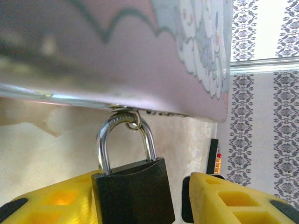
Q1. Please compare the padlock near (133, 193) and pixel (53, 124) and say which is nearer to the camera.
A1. padlock near (133, 193)

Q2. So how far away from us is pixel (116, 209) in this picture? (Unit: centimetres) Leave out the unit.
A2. 6.8

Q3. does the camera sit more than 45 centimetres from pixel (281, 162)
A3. yes

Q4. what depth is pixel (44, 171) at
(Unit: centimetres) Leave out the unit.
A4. 9.1

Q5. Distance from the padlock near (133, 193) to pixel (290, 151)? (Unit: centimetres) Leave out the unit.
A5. 67.5

